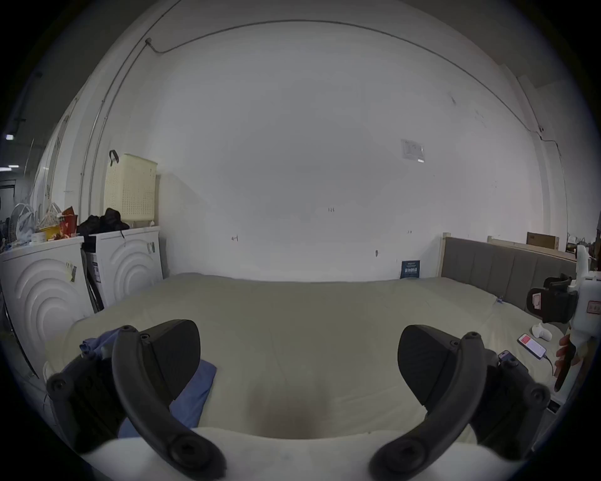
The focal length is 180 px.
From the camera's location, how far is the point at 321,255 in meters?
1.15

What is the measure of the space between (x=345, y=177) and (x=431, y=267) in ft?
3.26

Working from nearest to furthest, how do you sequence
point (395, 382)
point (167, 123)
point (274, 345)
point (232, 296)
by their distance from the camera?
point (395, 382), point (274, 345), point (232, 296), point (167, 123)

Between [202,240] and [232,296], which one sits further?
[202,240]

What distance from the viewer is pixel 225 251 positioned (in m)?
1.14

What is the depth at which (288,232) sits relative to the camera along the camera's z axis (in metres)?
1.13

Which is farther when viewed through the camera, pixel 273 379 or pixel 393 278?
pixel 393 278

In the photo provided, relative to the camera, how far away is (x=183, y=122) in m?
1.01

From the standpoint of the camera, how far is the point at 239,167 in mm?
1075

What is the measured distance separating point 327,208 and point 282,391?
100.4 centimetres

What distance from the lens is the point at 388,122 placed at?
3.413 feet

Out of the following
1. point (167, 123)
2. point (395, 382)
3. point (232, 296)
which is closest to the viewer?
point (395, 382)

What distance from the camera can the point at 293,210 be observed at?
1.12 m

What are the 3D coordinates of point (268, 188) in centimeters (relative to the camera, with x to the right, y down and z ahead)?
(-21.1, -34.2, 109.6)

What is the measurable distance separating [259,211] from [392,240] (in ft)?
3.04

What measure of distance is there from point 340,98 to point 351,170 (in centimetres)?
59.1

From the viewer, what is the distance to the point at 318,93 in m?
1.01

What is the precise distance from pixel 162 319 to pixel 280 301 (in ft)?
1.75

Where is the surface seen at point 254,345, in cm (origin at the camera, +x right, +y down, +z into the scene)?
(-14.2, 31.9, 47.3)

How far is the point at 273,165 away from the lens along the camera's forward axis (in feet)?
3.54

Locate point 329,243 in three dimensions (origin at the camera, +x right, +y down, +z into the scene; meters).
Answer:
(0.187, 0.016, 1.143)

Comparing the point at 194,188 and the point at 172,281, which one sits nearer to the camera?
the point at 172,281

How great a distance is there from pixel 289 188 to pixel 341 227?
42.0cm
